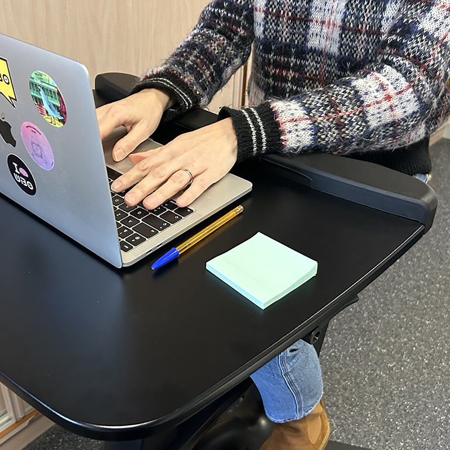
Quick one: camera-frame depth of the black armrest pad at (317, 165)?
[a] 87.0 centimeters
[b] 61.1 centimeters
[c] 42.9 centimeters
[a]
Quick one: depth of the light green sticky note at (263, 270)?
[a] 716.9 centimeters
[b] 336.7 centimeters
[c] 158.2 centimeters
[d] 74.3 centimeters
[d]
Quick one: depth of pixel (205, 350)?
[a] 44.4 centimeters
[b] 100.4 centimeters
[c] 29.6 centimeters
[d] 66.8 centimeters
[d]
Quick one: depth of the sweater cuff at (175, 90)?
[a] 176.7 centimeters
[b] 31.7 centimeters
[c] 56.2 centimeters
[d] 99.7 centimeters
[d]
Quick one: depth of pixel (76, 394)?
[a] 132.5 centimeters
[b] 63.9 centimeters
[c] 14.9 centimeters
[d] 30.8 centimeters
[b]
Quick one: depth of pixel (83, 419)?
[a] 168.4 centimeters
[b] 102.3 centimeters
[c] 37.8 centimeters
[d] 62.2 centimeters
[d]
